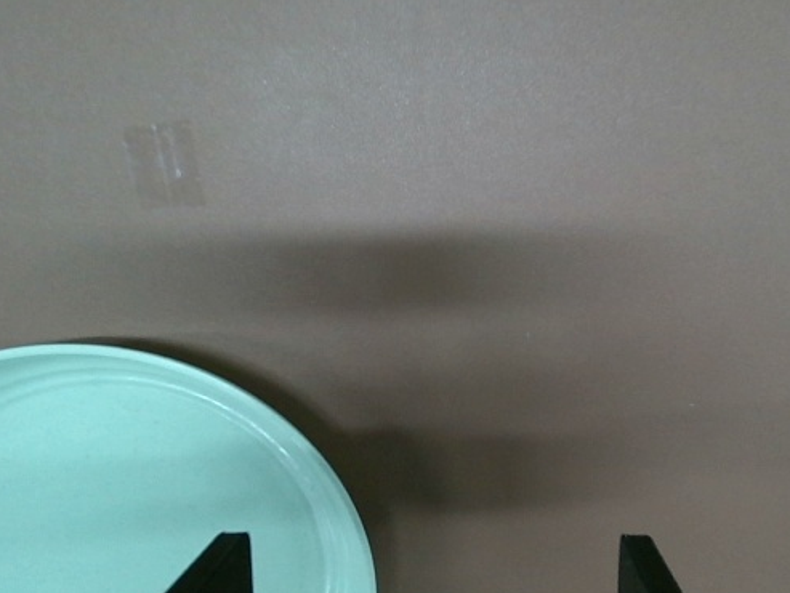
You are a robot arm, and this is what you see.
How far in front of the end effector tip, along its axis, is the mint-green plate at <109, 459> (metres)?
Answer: 0.067 meters.
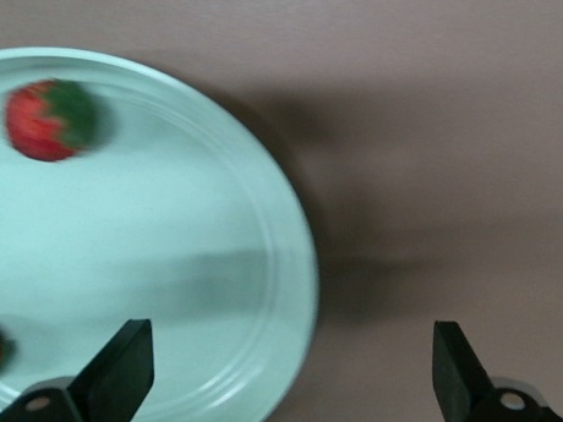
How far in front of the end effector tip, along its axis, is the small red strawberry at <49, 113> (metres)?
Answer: 0.014 meters.
